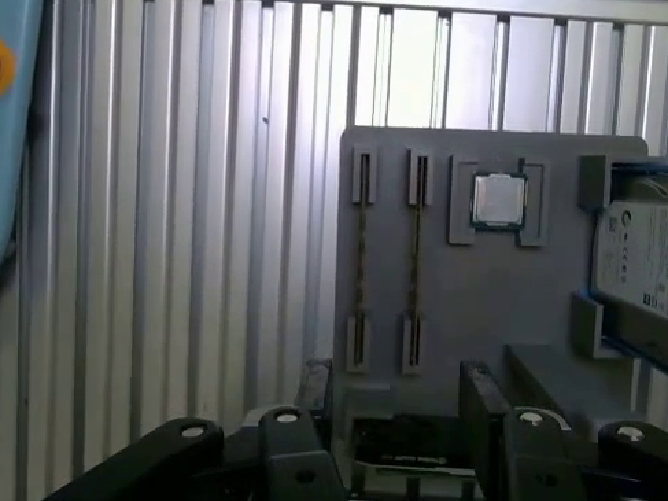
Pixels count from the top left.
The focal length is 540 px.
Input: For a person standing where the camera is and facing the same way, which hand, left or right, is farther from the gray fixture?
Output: Left.
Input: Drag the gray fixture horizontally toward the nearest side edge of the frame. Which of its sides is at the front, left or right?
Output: Right.
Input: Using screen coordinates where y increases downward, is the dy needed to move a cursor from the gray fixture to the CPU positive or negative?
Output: Negative.
